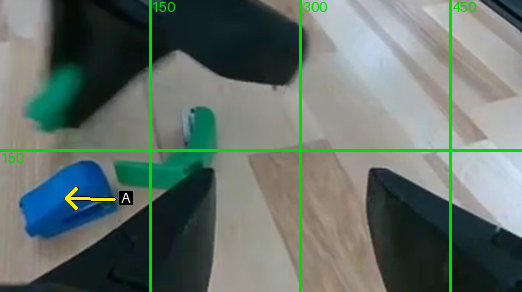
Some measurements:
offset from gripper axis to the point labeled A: 9.0 cm left; 5.5 cm down
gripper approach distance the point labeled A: 8.6 cm
